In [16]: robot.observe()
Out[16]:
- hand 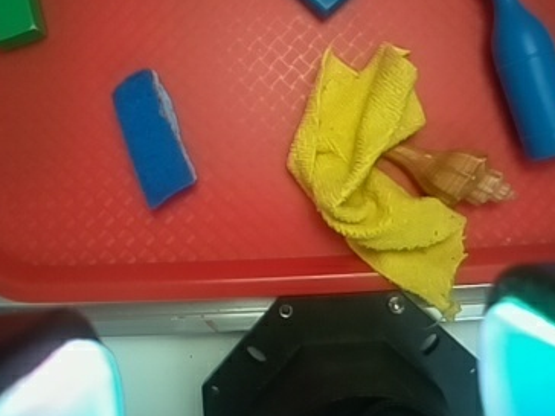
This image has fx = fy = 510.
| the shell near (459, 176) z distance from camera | 25.8 cm |
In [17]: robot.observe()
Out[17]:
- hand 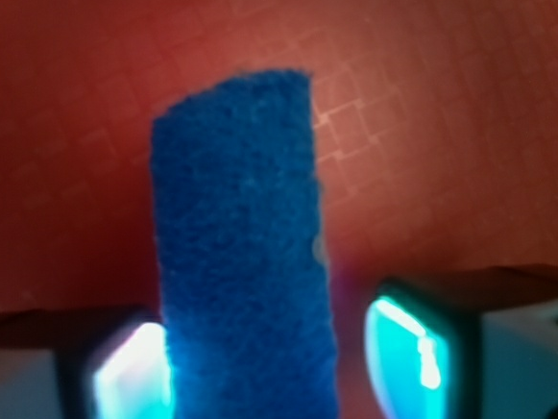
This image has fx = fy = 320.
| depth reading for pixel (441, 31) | 7.4 cm |
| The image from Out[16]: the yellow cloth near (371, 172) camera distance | 27.3 cm |
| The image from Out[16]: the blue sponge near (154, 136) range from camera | 27.7 cm |
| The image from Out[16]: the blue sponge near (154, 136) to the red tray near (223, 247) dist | 7.3 cm |
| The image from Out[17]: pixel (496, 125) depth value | 7.9 cm |
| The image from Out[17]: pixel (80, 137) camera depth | 6.5 cm |
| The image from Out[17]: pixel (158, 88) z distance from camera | 6.7 cm |
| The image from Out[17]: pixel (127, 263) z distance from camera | 7.0 cm |
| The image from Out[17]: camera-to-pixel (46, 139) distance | 6.4 cm |
